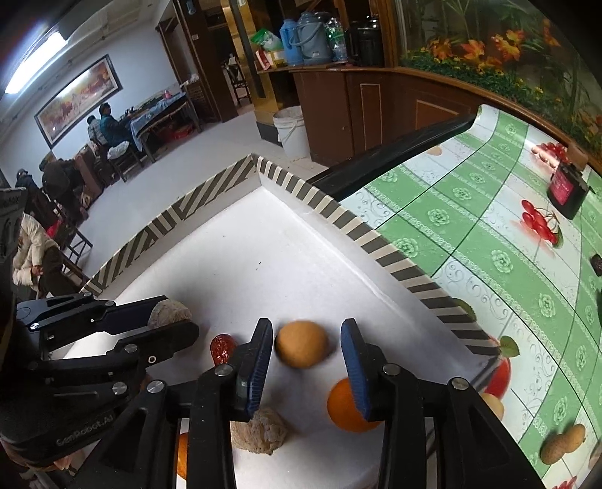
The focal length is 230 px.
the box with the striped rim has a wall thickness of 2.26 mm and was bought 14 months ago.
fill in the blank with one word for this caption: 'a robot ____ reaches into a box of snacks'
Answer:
gripper
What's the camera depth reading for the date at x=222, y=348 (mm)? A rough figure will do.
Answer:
Its depth is about 119 mm.
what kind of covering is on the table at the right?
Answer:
a green and white checked tablecloth
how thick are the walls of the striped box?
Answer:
2.26 mm
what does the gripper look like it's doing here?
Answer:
it seems to be reaching for a round brown item in the box with the striped rim.
